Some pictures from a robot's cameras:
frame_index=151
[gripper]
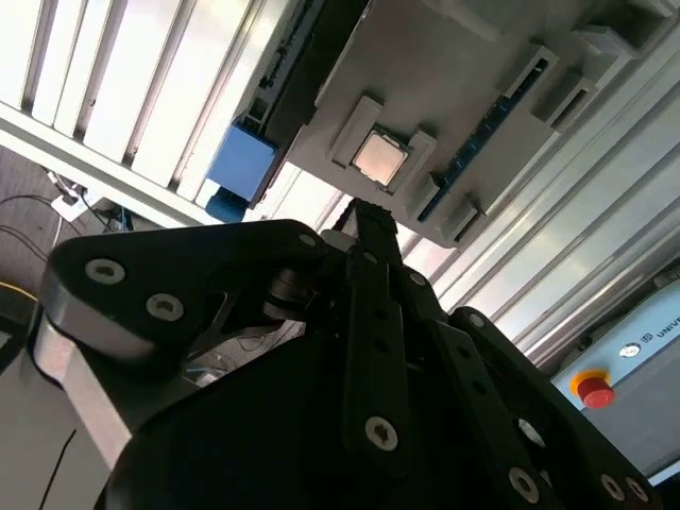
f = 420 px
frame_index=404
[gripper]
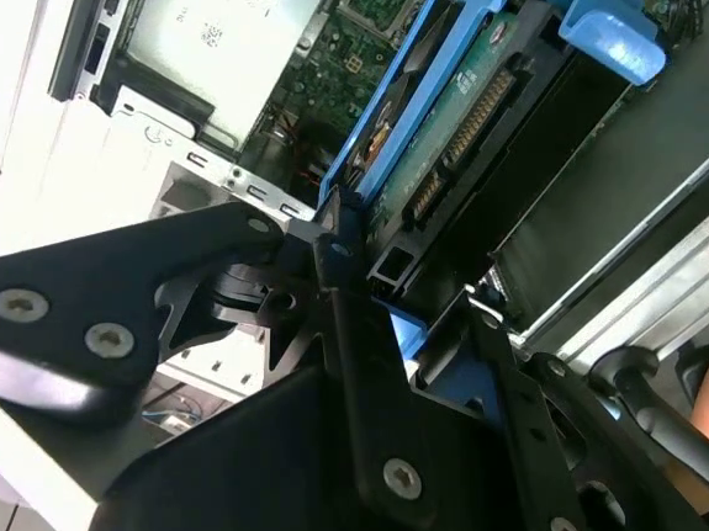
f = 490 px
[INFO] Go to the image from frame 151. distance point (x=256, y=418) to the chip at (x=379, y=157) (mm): 272
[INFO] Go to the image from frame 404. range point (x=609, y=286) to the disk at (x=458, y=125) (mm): 259
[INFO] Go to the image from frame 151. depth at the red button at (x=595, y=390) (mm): 384
